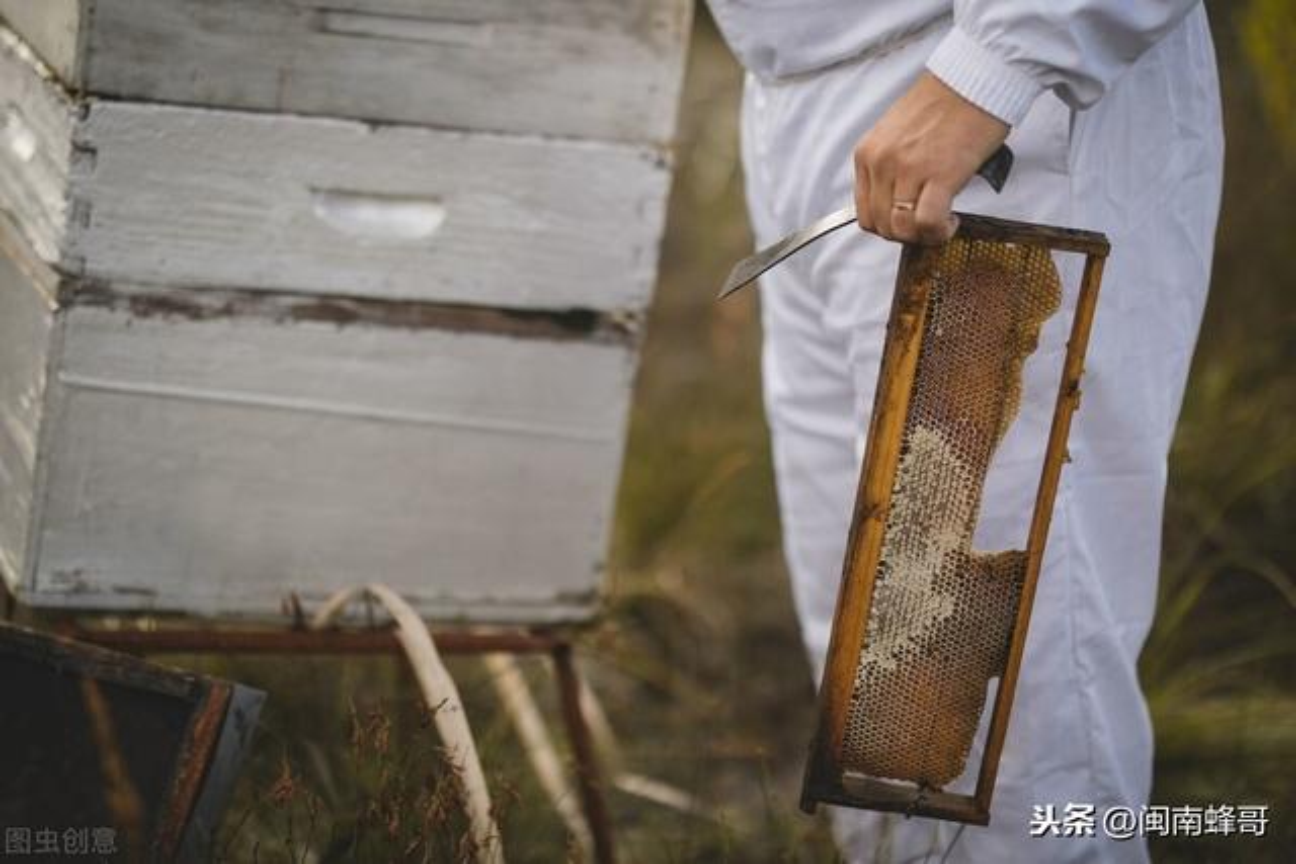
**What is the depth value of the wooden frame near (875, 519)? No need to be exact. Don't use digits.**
One hundred seventy-one centimetres

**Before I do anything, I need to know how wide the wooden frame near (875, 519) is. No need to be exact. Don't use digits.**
Fourteen centimetres

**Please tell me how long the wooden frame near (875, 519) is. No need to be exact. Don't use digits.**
Forty-four centimetres

